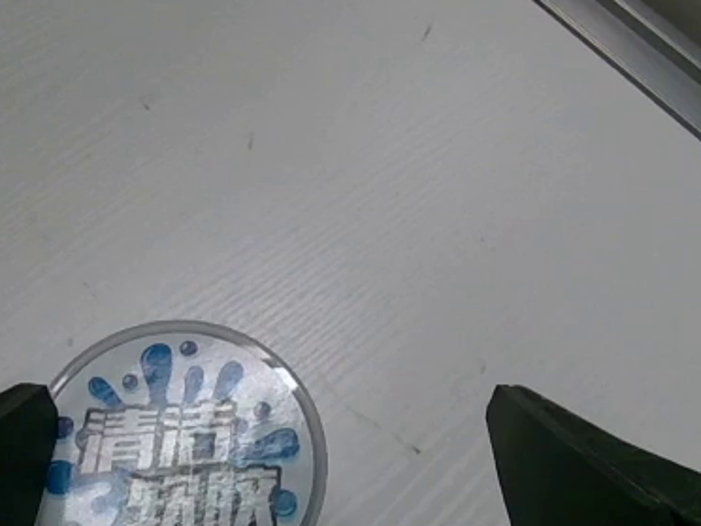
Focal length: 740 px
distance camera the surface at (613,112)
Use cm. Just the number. 30.6
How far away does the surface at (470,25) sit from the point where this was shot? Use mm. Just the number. 316
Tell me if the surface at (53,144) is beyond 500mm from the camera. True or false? false
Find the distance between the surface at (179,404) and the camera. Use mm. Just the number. 150
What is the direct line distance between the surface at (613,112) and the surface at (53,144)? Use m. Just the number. 0.216
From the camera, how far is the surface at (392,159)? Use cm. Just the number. 27.8
